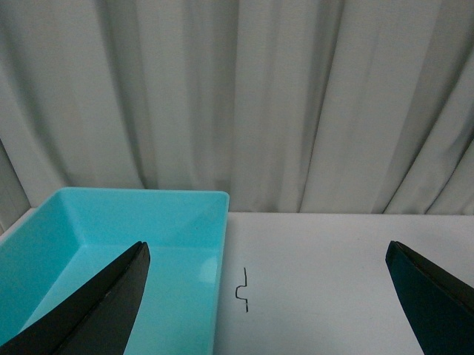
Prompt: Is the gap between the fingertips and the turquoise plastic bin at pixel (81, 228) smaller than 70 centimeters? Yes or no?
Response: Yes

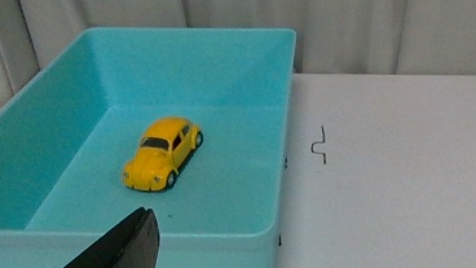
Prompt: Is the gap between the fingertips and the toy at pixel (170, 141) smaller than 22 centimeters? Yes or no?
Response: No

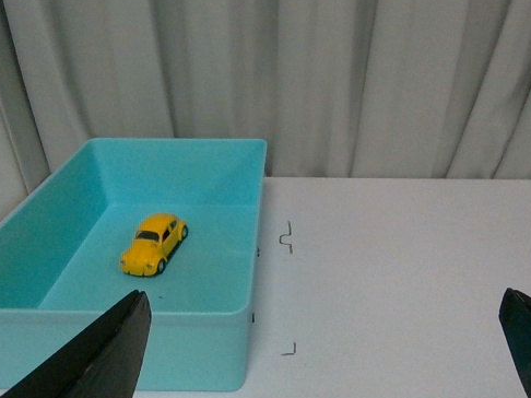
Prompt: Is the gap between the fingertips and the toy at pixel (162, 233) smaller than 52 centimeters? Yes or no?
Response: Yes

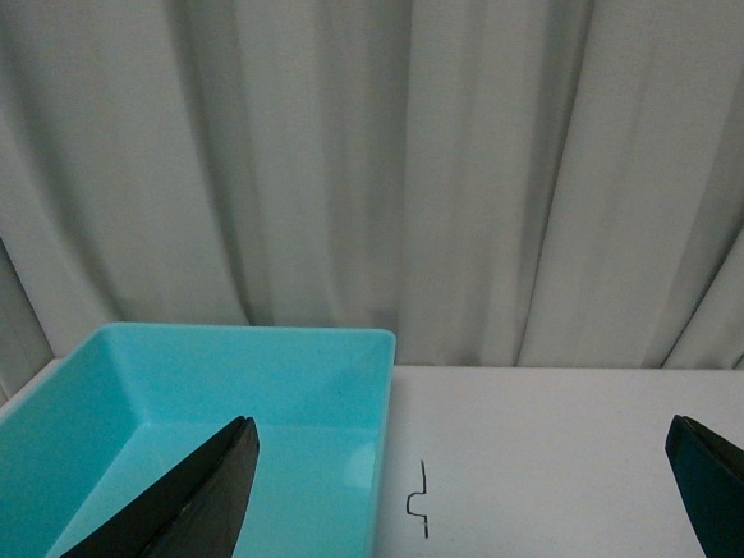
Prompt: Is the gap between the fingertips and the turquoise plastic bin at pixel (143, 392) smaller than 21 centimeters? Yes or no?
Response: No

